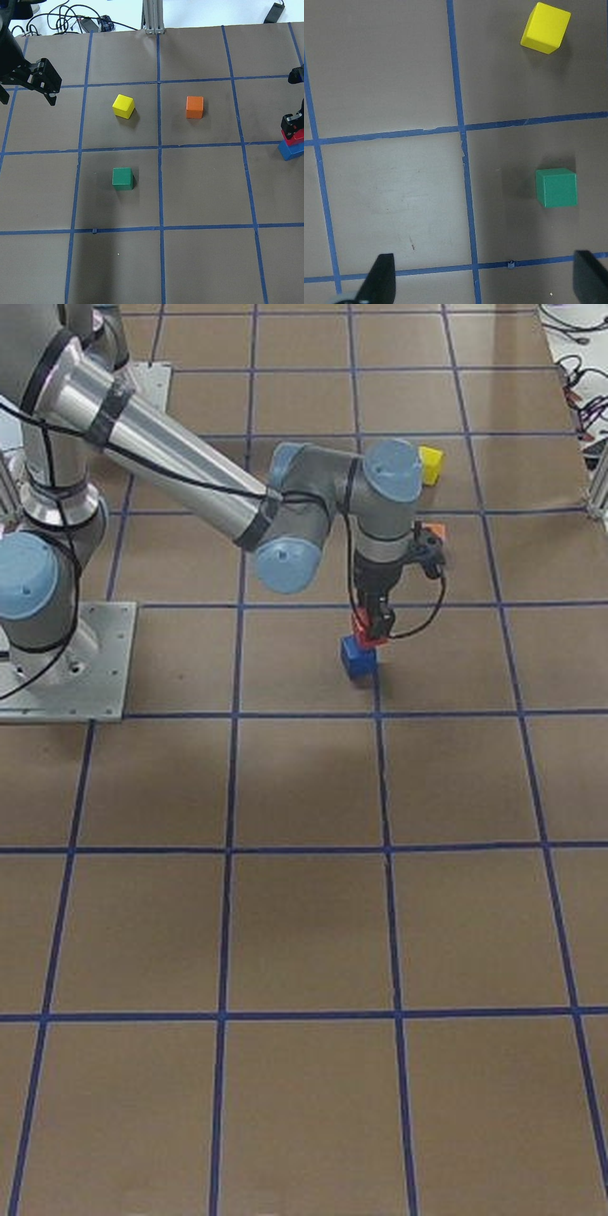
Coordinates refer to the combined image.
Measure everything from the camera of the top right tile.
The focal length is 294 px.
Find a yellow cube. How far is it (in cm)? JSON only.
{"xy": [544, 28], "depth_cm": 40.5}
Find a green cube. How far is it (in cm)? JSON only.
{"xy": [556, 187], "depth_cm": 43.3}
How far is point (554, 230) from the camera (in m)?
0.493
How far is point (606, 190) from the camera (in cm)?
48.4
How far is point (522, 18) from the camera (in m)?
0.450
